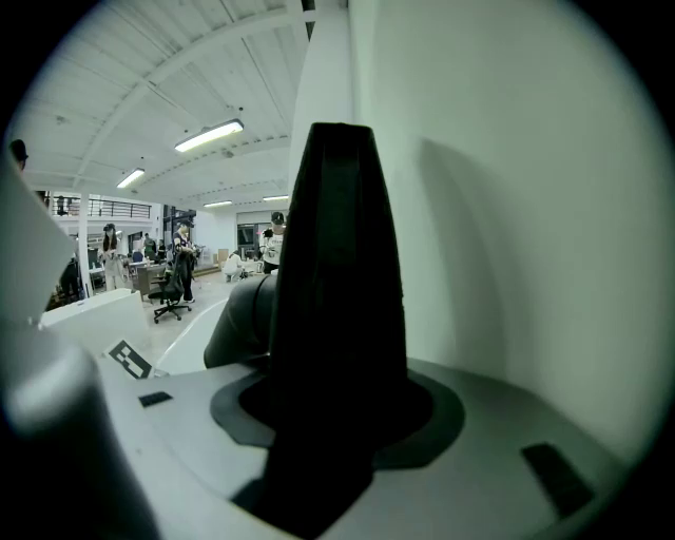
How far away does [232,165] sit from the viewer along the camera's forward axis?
2701 millimetres

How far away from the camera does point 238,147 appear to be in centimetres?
211.9

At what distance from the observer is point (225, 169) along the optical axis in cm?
281.1

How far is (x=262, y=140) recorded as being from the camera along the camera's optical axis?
2100 mm

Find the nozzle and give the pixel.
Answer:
(338, 286)

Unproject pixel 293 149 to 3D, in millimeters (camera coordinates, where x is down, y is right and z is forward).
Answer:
(-379, -138, 414)

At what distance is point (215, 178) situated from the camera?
3.182m

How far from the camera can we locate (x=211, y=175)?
295.3 cm

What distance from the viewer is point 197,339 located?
70.8cm

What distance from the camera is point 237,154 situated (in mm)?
2174
